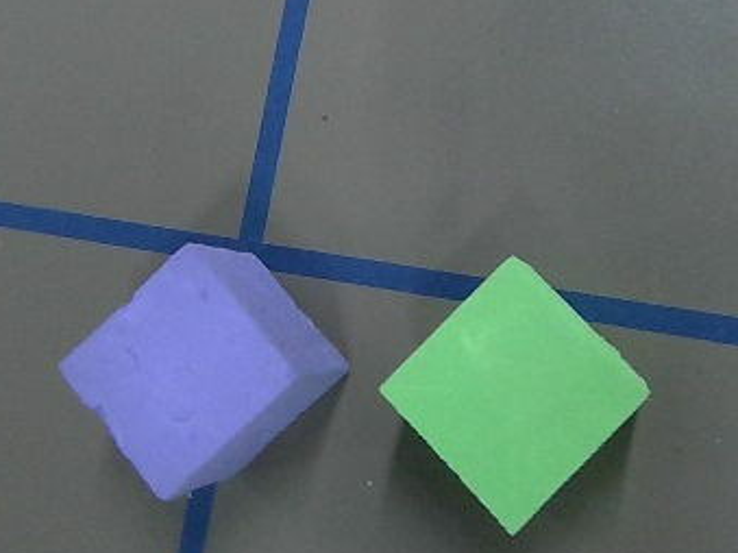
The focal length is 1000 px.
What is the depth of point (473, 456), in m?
0.31
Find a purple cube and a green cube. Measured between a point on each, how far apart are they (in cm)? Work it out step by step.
Purple cube: pixel (207, 362), depth: about 32.6 cm
Green cube: pixel (512, 390), depth: about 30.8 cm
Offset across the image: about 9.9 cm
Depth offset = 32.6 - 30.8 = 1.8 cm
Total distance = sqrt(offset across the image^2 + depth offset^2) = sqrt(9.9^2 + 1.8^2) = 10.1 cm
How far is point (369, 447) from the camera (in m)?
0.37
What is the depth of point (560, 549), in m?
0.36
